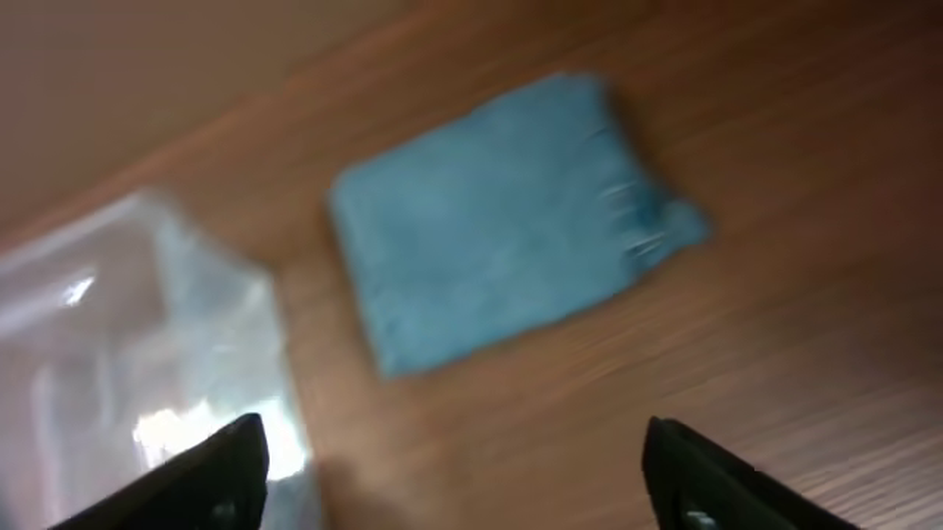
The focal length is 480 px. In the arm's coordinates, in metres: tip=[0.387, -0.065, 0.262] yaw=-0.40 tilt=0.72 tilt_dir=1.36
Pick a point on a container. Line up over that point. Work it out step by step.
Container: pixel (142, 337)
Spot straight below the gripper: (527, 408)
Gap right in the image ≈ -0.338 m
Gap up in the image ≈ 0.056 m
Image right, in the arm's axes = (cos(yaw), sin(yaw)) = (cos(-0.40), sin(-0.40)) = (0.921, -0.389)
Image up, in the arm's axes = (-sin(yaw), cos(yaw)) = (0.389, 0.921)
Move = gap right × image right + gap up × image up = -0.338 × (0.921, -0.389) + 0.056 × (0.389, 0.921) = (-0.290, 0.183) m
Target = tip + move = (0.387, -0.065) + (-0.290, 0.183) = (0.097, 0.118) m
Distance to move = √((-0.290)² + 0.183²) = 0.343 m
Lined up to begin with (within 0.02 m)? 0.343 ≥ 0.02, so no
